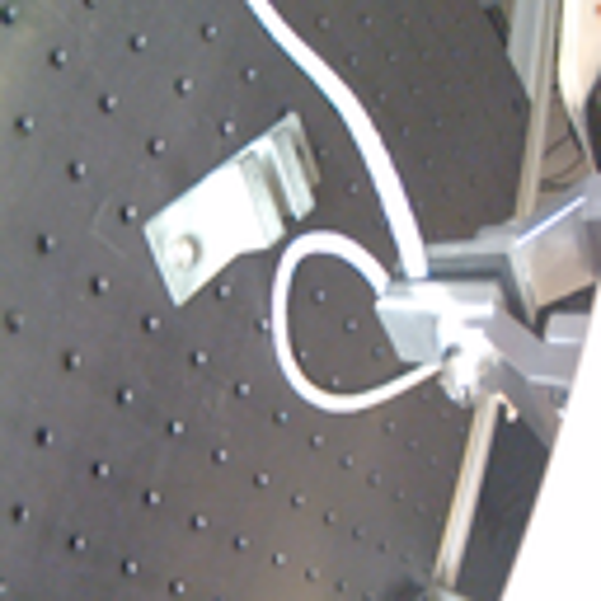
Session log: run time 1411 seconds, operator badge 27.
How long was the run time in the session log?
The run time was 1411 seconds.

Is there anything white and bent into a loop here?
Yes, a white cable.

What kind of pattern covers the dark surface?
It has a regular grid of small round holes.

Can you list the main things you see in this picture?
I see a dark board with holes, a silvery metal bracket, a looped white cable, and a grey metal mechanism on the right.

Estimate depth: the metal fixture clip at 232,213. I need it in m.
0.203 m

